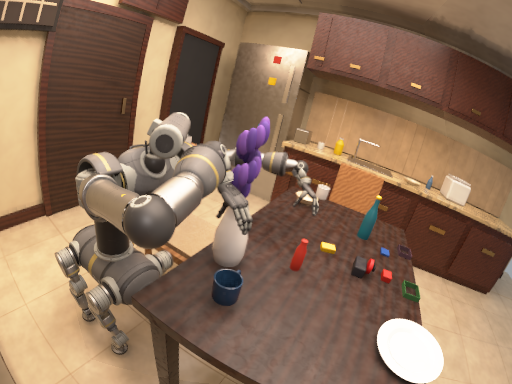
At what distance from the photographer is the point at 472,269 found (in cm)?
211.7

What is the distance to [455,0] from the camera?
129.3 centimetres

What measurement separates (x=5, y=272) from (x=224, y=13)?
4074mm

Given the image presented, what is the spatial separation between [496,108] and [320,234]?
8.777 ft

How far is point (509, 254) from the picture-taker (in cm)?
182.7

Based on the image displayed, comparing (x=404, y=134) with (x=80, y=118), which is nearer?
(x=80, y=118)

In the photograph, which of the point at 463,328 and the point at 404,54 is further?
the point at 404,54

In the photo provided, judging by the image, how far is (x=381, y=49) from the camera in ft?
7.165

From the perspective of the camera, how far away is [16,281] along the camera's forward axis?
1063mm

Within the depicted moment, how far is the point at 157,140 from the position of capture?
0.535 meters

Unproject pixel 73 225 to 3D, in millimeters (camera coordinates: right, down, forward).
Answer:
(-1704, 313, 1849)

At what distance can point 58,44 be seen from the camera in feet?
4.356

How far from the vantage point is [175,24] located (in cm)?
242.2

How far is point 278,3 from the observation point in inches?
120.42

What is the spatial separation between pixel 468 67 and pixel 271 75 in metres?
2.480

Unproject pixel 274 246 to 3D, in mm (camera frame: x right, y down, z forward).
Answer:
(79, 232, 1032)

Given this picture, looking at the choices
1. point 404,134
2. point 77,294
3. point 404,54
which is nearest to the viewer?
point 77,294

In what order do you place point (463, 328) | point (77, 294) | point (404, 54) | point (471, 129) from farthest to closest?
point (471, 129), point (404, 54), point (463, 328), point (77, 294)

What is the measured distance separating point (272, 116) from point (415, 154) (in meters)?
2.063

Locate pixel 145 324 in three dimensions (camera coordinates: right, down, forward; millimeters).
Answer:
(-671, 805, 1244)

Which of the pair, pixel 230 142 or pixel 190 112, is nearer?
pixel 190 112

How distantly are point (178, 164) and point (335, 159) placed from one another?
7.903 ft

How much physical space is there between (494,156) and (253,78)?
369.6 cm
